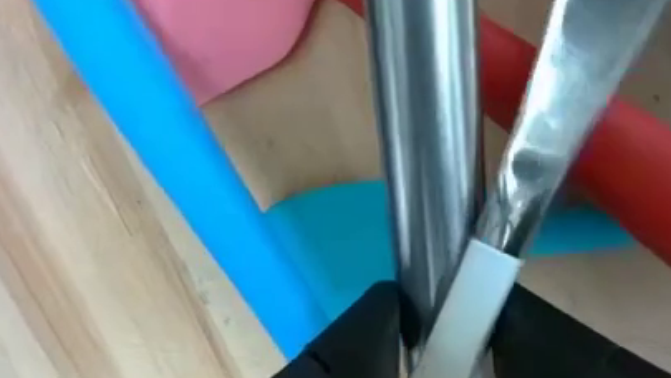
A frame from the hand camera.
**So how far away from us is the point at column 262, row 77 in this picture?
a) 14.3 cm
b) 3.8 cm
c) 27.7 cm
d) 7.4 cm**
a

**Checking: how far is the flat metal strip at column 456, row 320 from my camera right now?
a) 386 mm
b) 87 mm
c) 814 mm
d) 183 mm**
b

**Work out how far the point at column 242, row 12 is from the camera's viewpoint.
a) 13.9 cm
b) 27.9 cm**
a

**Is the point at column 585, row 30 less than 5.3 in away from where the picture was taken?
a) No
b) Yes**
b

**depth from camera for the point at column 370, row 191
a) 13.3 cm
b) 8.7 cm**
a

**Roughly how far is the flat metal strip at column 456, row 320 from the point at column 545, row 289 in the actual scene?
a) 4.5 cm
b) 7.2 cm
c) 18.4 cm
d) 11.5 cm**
a

